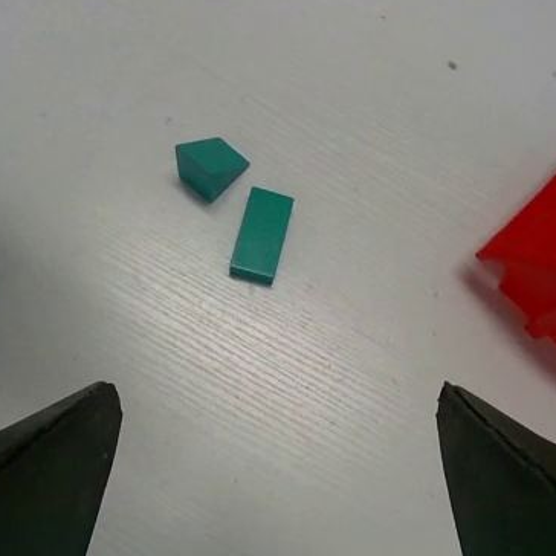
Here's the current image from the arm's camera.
Grasp planning: width of the teal slab located at (x=257, y=254)? Reply in plain English. Answer: About 2.4 centimetres, judging by the image.
Grasp planning: width of the teal-green block located at (x=208, y=164)? Reply in plain English. Answer: About 3.3 centimetres, judging by the image.
How far away from the viewer does the teal-green block located at (x=208, y=164) sit? Reply in plain English. Answer: It's 31.9 centimetres away.
